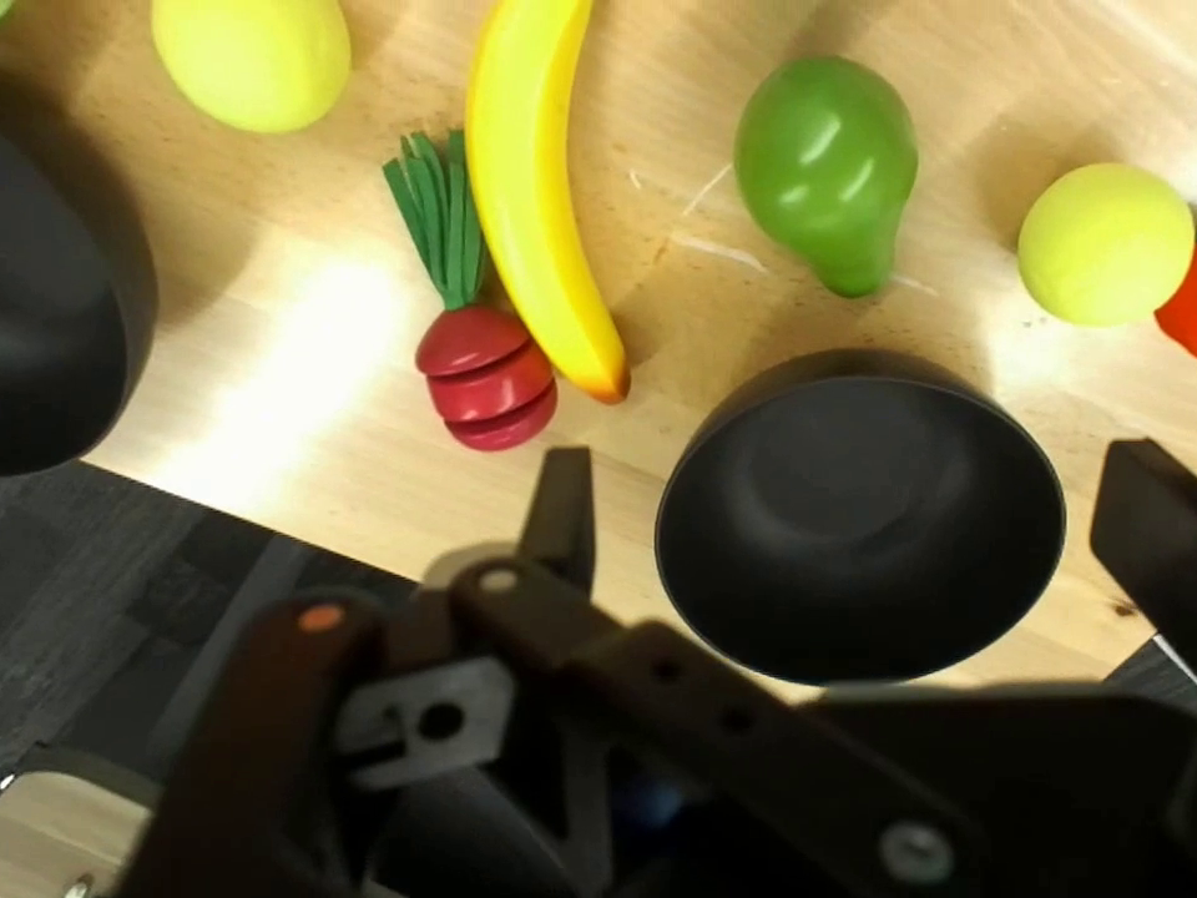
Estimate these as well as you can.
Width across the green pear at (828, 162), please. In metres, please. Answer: around 0.060 m
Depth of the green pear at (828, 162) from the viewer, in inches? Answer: around 11.4 in
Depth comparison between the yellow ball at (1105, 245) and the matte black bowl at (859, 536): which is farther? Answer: the matte black bowl
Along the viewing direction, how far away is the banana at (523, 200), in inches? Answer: around 12.9 in
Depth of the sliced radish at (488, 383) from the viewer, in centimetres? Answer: around 36.4 cm
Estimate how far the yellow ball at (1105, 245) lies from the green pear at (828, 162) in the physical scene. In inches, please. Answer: around 4.2 in
